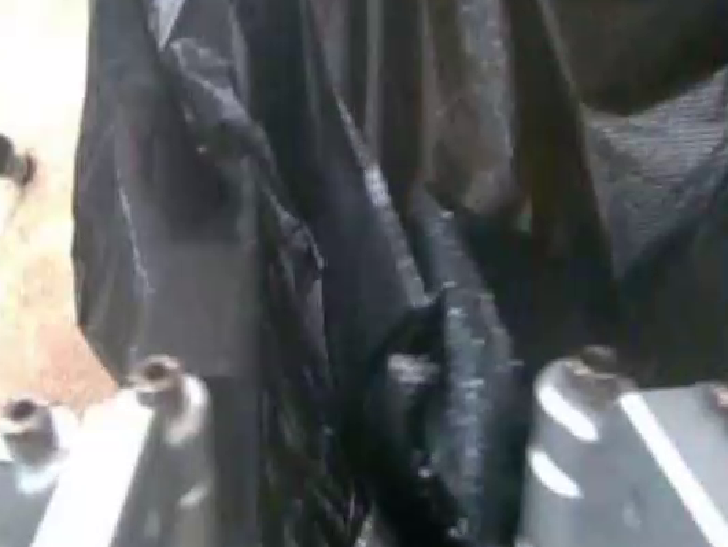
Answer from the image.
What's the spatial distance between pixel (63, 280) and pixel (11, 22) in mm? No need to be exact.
About 418 mm
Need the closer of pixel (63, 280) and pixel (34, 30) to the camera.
Pixel (63, 280)
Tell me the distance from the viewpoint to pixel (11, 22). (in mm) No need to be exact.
About 941 mm
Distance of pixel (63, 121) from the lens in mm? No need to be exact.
About 820 mm
